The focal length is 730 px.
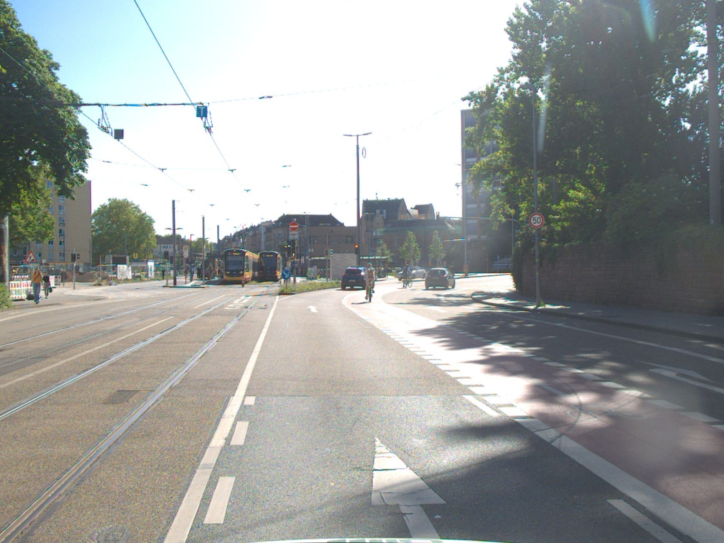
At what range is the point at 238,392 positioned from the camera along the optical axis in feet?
30.5

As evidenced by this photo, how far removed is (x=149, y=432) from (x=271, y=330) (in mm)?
12192

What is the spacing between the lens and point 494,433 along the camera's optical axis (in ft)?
23.0

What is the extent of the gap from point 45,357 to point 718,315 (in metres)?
18.1

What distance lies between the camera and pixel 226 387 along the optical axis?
966 centimetres

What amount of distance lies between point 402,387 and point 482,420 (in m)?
2.30

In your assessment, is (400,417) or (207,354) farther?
(207,354)

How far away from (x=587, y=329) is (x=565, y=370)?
8.67m

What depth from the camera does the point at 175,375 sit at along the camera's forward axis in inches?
429

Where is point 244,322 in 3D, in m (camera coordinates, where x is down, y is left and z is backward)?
(1.46, 3.51, -21.72)

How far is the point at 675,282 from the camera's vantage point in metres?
23.8

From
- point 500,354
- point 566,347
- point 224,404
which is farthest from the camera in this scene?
point 566,347

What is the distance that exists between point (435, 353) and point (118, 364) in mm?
5625

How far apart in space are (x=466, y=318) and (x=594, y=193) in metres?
12.2

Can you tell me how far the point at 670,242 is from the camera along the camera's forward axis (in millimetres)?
23748

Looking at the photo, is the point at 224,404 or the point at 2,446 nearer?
the point at 2,446

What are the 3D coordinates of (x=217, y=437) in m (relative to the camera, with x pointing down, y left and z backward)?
(1.47, 1.34, -6.77)

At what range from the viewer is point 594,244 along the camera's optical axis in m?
29.9

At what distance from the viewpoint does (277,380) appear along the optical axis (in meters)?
10.3

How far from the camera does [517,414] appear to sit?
7981mm

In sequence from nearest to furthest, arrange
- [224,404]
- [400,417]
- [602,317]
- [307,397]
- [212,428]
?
[212,428] < [400,417] < [224,404] < [307,397] < [602,317]

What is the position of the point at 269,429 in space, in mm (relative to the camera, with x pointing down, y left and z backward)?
(1461, 895, -7090)
